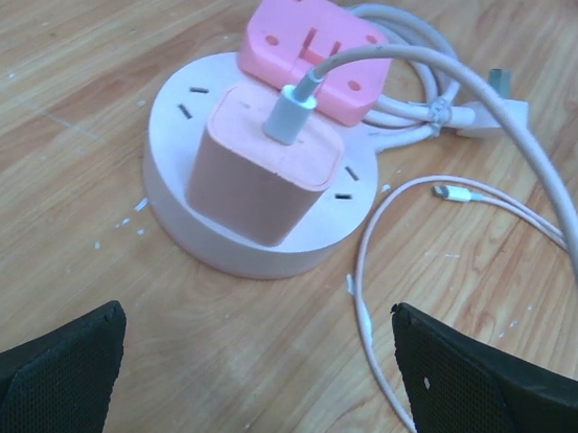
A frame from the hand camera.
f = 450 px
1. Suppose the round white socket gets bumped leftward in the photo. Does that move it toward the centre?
no
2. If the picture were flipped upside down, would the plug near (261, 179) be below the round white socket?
no
